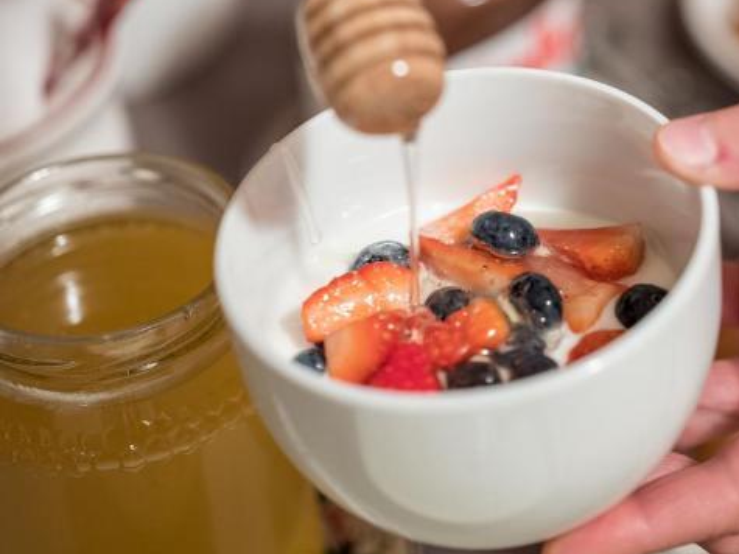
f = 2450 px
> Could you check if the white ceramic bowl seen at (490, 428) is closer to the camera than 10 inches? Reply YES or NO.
NO
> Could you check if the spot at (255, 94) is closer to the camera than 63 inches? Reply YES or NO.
YES
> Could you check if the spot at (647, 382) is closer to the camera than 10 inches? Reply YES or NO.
NO
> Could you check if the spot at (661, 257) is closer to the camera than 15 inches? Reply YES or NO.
NO
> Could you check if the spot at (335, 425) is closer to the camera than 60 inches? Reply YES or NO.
YES
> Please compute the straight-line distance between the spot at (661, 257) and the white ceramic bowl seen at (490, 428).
about 3 inches
